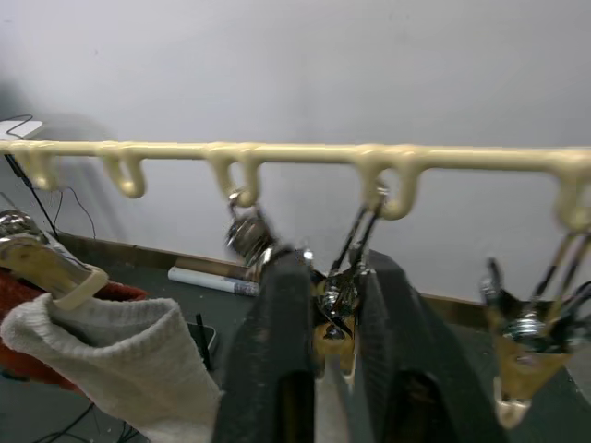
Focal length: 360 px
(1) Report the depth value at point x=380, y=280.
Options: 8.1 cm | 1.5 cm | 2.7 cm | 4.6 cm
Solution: 8.1 cm
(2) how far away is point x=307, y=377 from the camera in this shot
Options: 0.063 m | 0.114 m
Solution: 0.063 m
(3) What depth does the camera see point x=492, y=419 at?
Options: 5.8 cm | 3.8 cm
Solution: 5.8 cm
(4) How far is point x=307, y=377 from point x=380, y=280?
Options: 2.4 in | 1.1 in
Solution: 1.1 in
